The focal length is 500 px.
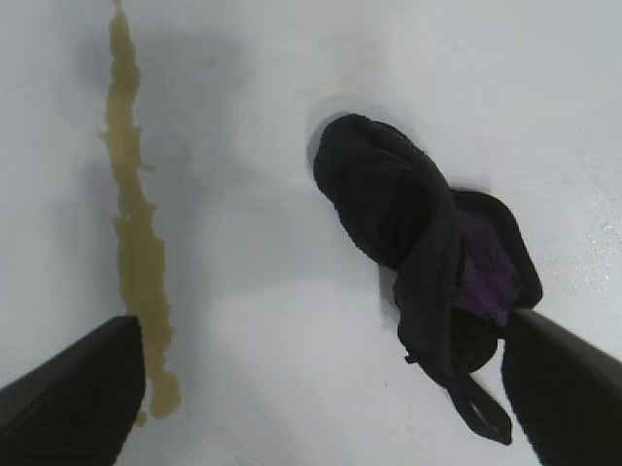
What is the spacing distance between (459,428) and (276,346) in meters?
0.093

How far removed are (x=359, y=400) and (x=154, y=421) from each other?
0.108 meters

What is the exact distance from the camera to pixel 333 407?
0.241 m

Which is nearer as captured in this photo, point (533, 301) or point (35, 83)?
point (533, 301)

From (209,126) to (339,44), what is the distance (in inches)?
3.06

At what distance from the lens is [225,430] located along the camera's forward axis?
0.252 metres

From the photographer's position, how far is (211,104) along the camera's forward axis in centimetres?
25.8

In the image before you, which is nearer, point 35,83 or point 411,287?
point 411,287

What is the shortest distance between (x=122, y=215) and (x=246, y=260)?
7.3 centimetres

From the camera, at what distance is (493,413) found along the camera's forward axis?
8.79 inches

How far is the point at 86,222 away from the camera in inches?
10.67

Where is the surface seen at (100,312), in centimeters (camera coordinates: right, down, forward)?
(-11.4, 4.8, 26.8)

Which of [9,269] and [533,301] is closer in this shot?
[533,301]

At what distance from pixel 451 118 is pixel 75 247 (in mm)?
207

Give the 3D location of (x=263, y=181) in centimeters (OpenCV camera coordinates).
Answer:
(-2.5, -2.1, 25.1)

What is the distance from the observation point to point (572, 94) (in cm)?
22.3

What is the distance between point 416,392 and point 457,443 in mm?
28

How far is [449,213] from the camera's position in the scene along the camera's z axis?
199mm

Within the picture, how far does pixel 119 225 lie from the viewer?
0.876 feet

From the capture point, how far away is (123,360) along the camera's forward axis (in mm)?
110

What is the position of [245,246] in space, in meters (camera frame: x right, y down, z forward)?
(-0.035, 0.012, 0.252)
